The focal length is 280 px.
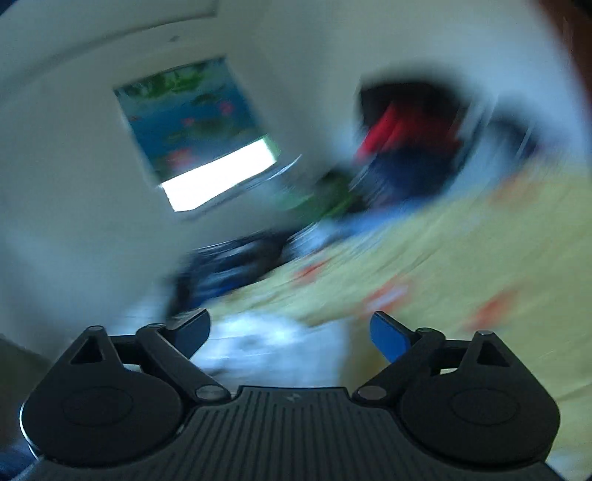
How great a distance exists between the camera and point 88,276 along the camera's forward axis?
1.761 metres

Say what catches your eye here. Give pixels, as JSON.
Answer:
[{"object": "garment", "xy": [274, 344]}]

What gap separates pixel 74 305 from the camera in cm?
167.3

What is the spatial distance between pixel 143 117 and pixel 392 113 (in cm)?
204.5

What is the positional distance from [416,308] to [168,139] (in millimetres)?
2408

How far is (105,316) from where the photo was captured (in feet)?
5.927

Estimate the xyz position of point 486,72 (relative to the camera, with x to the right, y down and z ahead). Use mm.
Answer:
(1290, -1168, 1205)

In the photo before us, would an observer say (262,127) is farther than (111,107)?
Yes

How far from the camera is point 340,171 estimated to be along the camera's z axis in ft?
8.586

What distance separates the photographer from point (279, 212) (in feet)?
8.730

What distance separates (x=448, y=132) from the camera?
1320mm

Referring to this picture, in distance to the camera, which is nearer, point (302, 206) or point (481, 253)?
point (481, 253)

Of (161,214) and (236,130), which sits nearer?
(161,214)

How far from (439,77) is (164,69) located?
7.926ft

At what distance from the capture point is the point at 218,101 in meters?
2.365

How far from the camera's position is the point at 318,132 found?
277.9 cm

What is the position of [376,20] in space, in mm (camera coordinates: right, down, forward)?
(652, -1779, 1533)

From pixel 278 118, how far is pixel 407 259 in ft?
8.525
